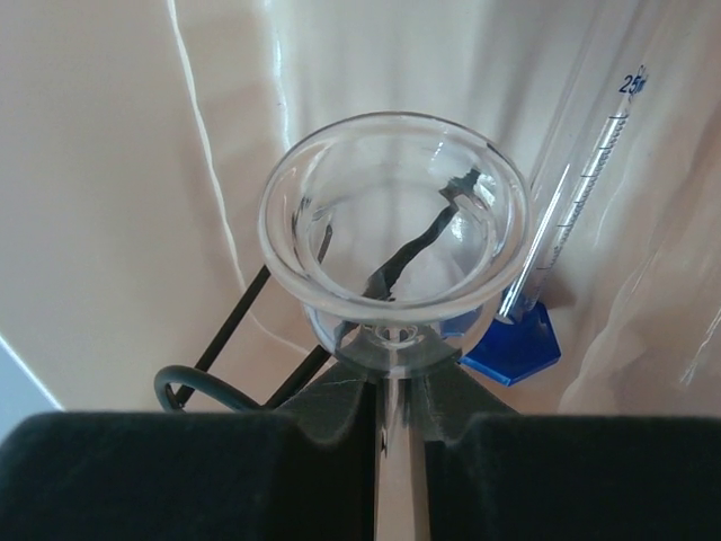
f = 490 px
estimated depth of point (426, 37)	176 mm
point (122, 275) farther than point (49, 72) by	49 mm
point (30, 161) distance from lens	156 mm
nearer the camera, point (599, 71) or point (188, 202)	Point (599, 71)
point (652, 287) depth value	187 mm
